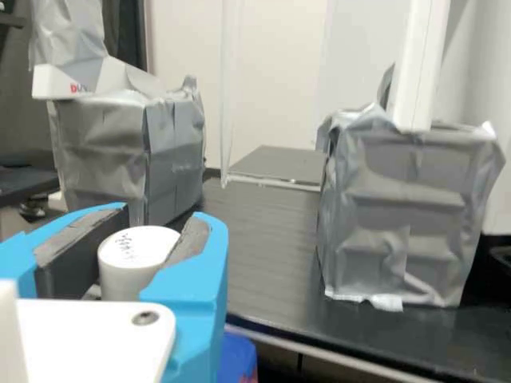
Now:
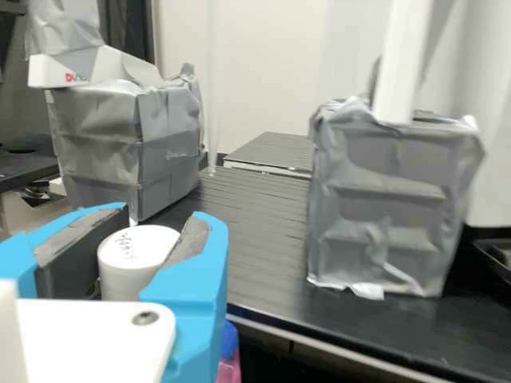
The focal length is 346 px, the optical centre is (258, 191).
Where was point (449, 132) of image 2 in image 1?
[469, 139]
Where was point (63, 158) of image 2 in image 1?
[65, 171]
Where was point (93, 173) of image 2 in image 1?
[96, 186]
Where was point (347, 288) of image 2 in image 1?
[365, 300]
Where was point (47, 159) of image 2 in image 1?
[46, 173]
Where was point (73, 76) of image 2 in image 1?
[77, 87]
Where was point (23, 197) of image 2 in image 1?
[20, 213]
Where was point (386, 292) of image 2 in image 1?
[404, 303]
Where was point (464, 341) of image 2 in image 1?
[490, 352]
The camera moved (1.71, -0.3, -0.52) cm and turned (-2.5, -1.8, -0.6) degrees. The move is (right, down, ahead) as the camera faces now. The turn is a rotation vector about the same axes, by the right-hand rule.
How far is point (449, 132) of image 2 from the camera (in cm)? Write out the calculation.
Match in image 1: (469, 139)
Lens distortion: small
With the camera's turn undone = (469, 139) rotated by (2.5, 1.8, 0.6) degrees = (487, 125)
Parallax in x = 487 − 449 = 38 px
Pixels from centre = 487 − 258 = 229 px
Depth = (focal length × move right − pixels from centre × move ahead) / parallax = (346 × 1.71 − 229 × (-0.52)) / 38 = (591.66 − (-119.08)) / 38 = 710.74 / 38 = 18.7 cm
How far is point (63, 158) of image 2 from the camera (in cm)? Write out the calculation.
Match in image 1: (65, 171)
Lens distortion: small
With the camera's turn undone = (65, 171) rotated by (2.5, 1.8, 0.6) degrees = (79, 154)
Parallax in x = 79 − 63 = 16 px
Pixels from centre = 79 − 258 = -179 px
Depth = (focal length × move right − pixels from centre × move ahead) / parallax = (346 × 1.71 − (-179) × (-0.52)) / 16 = (591.66 − 93.08) / 16 = 498.58 / 16 = 31.2 cm
